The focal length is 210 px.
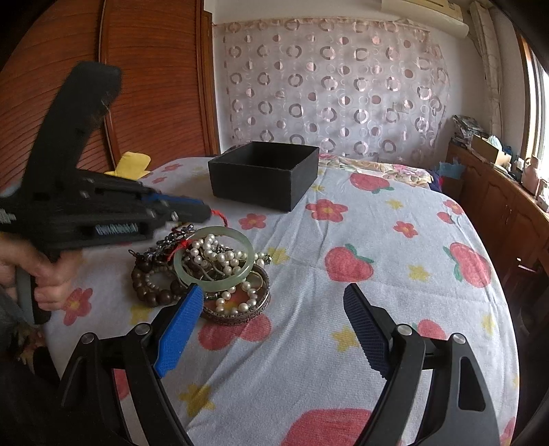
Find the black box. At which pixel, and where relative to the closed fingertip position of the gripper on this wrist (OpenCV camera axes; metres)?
[264, 173], offset (-0.012, -0.105, 0.116)

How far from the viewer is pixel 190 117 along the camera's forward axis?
1089 millimetres

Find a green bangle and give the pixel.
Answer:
(214, 259)

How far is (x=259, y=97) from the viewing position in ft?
6.047

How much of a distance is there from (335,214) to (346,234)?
0.042 meters

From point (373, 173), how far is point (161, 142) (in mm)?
1183

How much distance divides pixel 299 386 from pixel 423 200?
33.7 cm

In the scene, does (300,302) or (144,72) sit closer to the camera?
(300,302)

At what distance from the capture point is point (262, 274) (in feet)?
0.560

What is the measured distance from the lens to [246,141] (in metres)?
2.179

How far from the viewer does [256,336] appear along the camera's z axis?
0.137 metres

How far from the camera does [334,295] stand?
0.162m

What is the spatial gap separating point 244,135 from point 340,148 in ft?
3.396

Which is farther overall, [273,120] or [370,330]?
[273,120]

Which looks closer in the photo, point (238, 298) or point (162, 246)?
point (238, 298)

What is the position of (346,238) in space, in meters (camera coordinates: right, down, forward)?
(0.079, 0.008, 0.220)

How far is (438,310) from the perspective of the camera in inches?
5.28

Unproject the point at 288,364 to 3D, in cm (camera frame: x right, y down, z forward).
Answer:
(1.0, 8.7, 11.9)

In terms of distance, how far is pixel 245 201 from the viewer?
0.931ft

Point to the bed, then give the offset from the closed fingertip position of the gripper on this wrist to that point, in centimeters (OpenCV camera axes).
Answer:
(395,285), offset (10.9, 1.2, 3.5)
